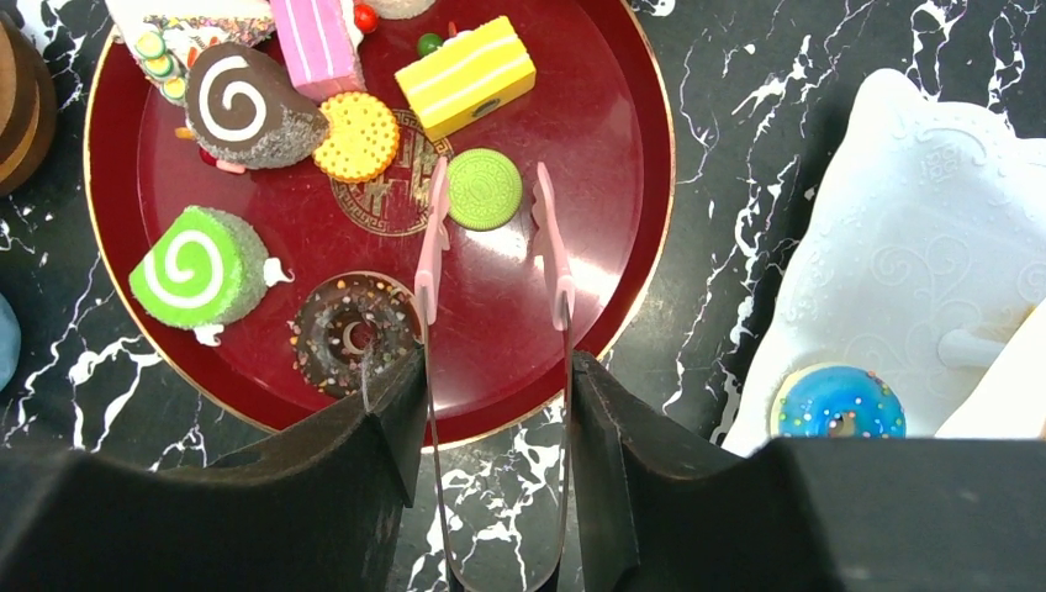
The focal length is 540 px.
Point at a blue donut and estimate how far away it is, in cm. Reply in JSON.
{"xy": [839, 400], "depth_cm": 28.0}
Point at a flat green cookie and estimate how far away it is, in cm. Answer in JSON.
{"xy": [481, 188], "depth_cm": 29.0}
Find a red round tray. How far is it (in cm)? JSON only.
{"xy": [518, 321], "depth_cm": 30.2}
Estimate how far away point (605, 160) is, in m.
0.302
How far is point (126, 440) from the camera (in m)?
0.298
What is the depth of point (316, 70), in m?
0.265
